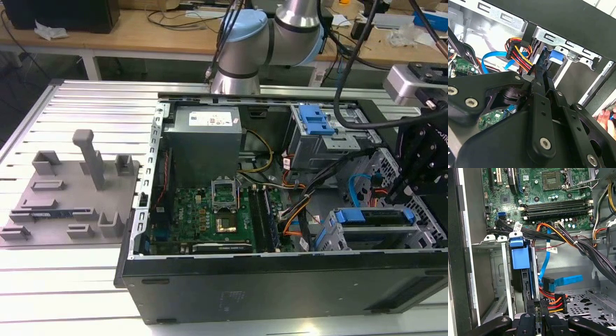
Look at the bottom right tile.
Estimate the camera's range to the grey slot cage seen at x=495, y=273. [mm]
I'd say 329mm.
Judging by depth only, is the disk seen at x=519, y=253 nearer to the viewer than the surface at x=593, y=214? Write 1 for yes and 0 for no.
1
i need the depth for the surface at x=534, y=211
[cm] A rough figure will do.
Approximately 31cm.
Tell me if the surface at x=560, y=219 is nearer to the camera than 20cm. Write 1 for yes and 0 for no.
0
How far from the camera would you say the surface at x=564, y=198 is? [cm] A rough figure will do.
About 32cm from the camera.
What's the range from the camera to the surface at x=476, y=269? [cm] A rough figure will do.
22cm, roughly.
